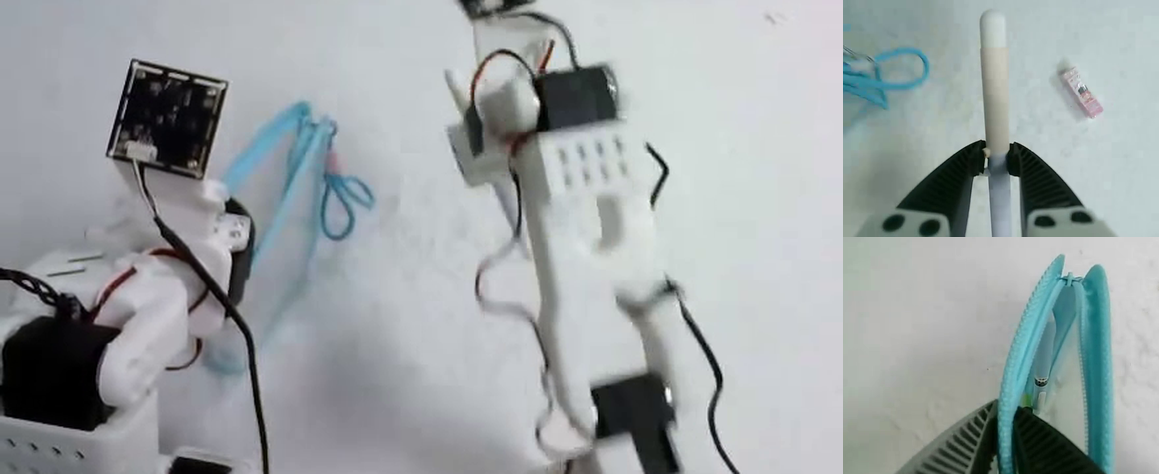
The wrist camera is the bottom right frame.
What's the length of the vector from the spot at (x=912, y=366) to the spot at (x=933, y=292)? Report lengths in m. 0.103 meters
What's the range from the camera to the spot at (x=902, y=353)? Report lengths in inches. 14.5 inches
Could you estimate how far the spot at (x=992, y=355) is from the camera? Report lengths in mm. 353 millimeters
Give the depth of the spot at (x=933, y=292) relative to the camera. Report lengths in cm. 39.9 centimeters
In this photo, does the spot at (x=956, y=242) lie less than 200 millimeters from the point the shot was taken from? no
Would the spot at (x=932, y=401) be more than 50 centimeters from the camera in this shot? no
